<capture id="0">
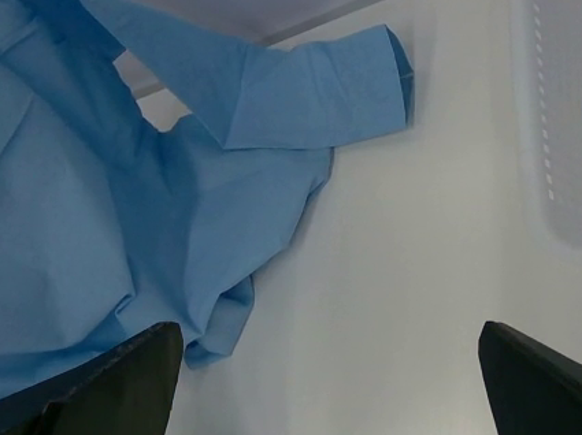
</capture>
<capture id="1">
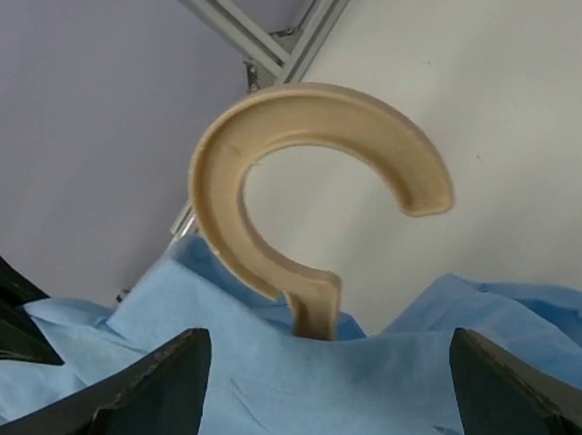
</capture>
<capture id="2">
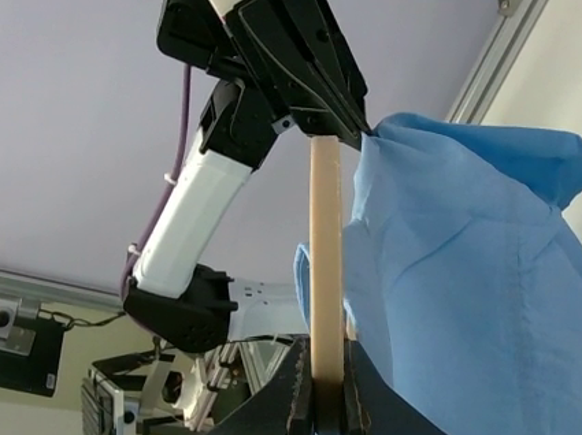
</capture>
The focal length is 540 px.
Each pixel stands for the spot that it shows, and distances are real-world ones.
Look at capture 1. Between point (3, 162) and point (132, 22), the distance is 24.8 centimetres.
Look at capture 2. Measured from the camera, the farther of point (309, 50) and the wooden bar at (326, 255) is point (309, 50).
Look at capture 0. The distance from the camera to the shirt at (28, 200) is 44.6 centimetres.
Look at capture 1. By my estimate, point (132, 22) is 74.0 centimetres from the camera.
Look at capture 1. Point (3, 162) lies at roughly 73.1 centimetres from the camera.
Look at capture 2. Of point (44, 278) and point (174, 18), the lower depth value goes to point (174, 18).
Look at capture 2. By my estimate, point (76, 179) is 86.8 centimetres from the camera.
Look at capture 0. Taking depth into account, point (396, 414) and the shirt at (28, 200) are 34.9 centimetres apart.
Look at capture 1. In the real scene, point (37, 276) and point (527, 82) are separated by 74.1 centimetres, point to point.
